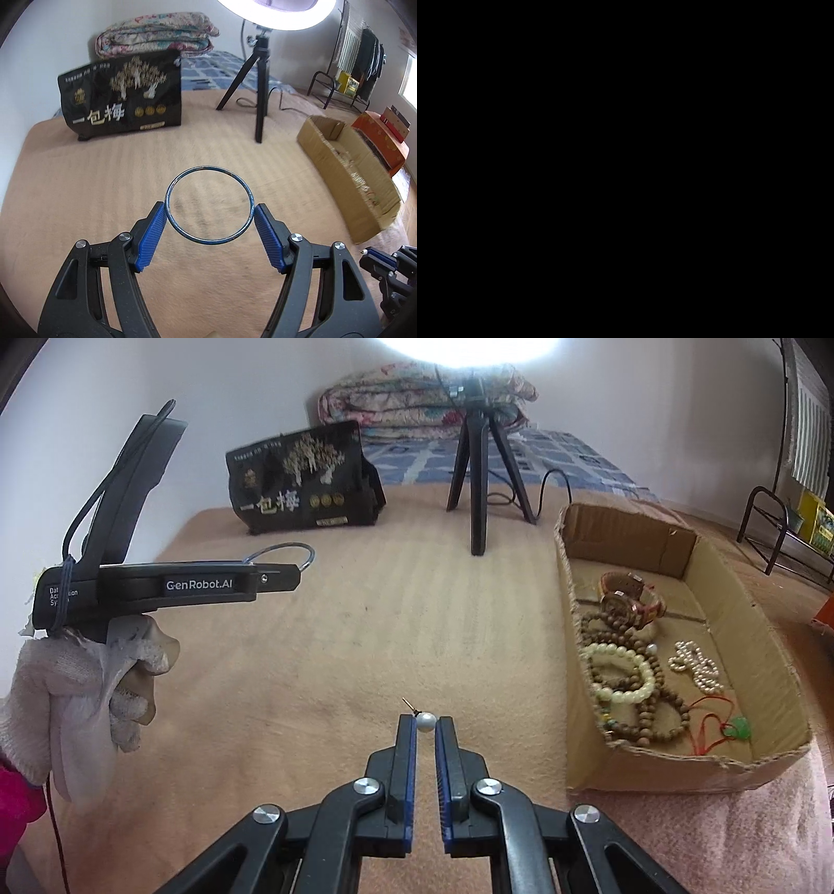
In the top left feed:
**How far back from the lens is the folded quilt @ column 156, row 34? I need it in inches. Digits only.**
25.7

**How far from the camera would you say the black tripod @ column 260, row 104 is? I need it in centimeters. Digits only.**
26.9

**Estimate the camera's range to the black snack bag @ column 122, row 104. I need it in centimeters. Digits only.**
23.6

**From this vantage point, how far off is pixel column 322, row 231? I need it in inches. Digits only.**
6.8

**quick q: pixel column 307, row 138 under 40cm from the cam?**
Yes

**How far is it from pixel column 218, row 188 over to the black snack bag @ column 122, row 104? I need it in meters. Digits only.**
0.213

